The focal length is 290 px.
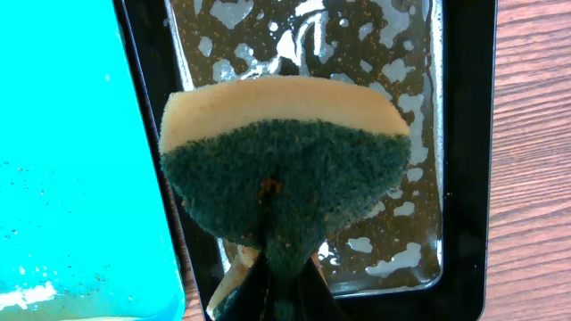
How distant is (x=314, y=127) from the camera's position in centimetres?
6.5

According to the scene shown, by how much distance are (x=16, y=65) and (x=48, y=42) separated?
29 mm

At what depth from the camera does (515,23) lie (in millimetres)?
184

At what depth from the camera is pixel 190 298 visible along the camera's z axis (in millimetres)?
233

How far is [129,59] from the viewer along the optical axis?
0.602ft

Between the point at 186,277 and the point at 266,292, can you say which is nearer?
the point at 266,292

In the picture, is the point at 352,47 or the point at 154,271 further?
the point at 154,271

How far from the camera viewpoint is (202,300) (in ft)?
0.691

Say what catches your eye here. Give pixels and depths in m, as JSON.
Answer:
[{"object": "black pan", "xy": [464, 160], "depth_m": 0.192}, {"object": "green-and-yellow sponge", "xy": [285, 169], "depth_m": 0.070}]

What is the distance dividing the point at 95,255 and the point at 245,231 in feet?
0.707

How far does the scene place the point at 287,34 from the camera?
185 millimetres

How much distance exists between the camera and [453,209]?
0.684ft

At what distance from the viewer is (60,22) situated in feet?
0.611

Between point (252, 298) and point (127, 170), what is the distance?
0.185m

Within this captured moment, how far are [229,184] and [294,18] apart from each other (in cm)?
14.8

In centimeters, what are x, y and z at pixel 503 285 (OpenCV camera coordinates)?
(17.8, 10.2, 23.2)

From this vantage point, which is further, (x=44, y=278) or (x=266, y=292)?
(x=44, y=278)

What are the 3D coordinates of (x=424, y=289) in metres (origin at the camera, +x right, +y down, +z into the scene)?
(0.114, 0.105, 0.231)
